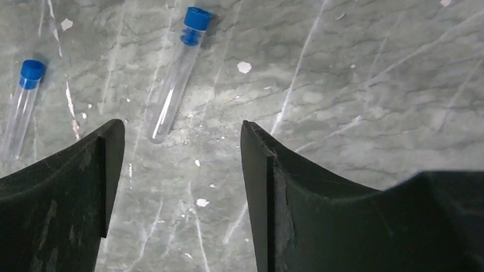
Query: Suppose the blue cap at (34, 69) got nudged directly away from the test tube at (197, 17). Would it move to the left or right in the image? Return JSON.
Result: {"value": "left"}
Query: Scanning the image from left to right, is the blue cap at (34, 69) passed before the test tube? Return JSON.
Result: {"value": "yes"}
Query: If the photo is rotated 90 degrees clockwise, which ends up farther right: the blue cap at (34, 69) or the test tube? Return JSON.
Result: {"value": "the test tube"}
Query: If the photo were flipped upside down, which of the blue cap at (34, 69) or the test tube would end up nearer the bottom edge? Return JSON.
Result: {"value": "the test tube"}
